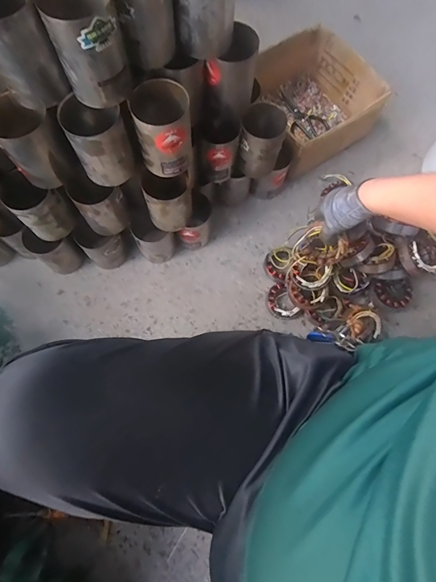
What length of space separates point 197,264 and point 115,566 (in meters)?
0.637

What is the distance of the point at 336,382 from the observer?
37.5 cm

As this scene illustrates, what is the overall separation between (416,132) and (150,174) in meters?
0.817

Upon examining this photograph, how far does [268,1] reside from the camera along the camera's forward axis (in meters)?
1.159

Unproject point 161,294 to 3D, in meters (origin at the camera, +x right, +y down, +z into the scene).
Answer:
(-0.137, 0.008, 0.839)

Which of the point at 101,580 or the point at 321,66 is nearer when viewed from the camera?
the point at 101,580

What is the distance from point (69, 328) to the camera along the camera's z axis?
2.637ft

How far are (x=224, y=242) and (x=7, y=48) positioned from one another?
1.870 ft

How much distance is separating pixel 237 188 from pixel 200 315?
322 millimetres

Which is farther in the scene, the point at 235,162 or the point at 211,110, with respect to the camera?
the point at 235,162

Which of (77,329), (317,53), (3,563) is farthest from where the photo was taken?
(317,53)

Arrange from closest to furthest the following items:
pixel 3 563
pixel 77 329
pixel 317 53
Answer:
pixel 3 563
pixel 77 329
pixel 317 53

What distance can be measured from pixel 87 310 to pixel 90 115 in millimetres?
439

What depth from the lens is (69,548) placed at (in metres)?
0.646

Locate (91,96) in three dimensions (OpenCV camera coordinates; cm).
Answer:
(-18.3, -28.1, 49.0)

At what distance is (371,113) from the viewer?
913 mm

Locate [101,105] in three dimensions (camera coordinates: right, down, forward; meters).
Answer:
(-0.174, -0.276, 0.505)

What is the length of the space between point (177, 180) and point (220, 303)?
0.309 meters

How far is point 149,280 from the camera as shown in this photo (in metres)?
0.848

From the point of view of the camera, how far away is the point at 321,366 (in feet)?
1.211

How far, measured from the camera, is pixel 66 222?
2.274ft

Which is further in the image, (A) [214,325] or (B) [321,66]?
(B) [321,66]

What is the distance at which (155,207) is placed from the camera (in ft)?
2.107
